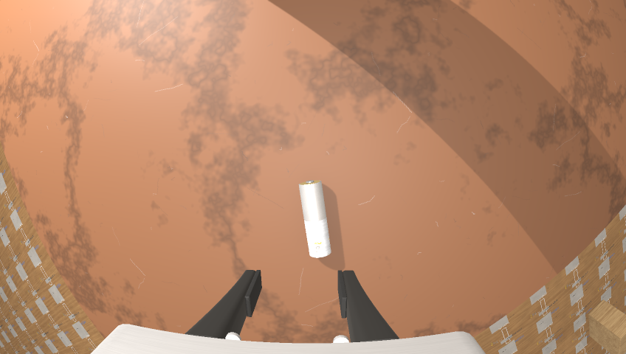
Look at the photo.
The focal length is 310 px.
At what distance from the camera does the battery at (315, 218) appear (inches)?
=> about 10.7 in
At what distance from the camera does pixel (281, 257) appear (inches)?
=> about 11.8 in
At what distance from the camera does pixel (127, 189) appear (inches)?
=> about 11.6 in
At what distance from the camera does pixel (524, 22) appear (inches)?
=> about 10.2 in
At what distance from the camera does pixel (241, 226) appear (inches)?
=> about 11.7 in
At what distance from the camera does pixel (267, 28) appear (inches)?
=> about 10.6 in
